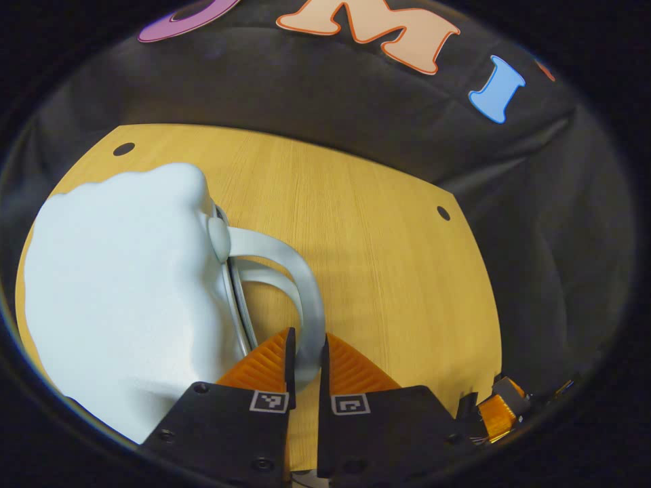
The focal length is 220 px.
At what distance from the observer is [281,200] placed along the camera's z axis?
0.37 m

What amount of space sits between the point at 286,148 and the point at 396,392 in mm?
528

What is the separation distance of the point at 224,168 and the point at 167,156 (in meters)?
0.14

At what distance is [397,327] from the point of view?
305 millimetres

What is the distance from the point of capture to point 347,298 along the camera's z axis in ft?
1.00

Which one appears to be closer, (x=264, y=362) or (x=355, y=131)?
(x=264, y=362)

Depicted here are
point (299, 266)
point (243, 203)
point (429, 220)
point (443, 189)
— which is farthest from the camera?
point (443, 189)

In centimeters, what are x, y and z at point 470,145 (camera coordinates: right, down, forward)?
(41.6, -31.8, 45.4)

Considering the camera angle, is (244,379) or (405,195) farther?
(405,195)

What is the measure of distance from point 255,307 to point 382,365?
20.1 cm

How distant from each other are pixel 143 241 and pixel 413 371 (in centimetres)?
38.3

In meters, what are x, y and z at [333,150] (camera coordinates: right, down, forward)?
(0.025, -0.285, 0.532)

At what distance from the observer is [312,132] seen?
46.5cm

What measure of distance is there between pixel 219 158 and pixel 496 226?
85.7 cm

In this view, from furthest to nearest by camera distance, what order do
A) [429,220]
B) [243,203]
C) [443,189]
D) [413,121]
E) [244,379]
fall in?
[443,189] > [429,220] > [413,121] > [243,203] > [244,379]

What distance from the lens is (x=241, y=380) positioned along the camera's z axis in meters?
0.08

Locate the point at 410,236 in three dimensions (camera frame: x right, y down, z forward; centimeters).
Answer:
(18.3, -1.8, 44.2)

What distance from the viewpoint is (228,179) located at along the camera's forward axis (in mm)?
348

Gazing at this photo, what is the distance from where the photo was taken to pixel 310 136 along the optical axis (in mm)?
479

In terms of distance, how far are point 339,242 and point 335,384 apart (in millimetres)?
287

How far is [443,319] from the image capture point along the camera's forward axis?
349mm

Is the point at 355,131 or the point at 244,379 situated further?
the point at 355,131

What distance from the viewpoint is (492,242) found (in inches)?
23.76
